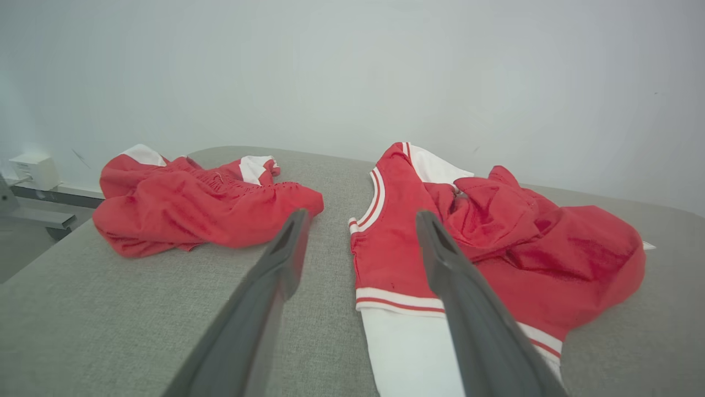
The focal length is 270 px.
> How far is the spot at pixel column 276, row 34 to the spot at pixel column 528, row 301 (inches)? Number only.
24.7
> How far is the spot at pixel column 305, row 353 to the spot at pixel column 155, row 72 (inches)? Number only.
28.0
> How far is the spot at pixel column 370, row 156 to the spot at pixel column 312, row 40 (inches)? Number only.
11.0
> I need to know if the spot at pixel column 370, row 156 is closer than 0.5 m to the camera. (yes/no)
No.
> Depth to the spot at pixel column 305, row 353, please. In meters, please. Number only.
0.189
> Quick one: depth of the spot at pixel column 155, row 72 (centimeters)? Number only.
58.4
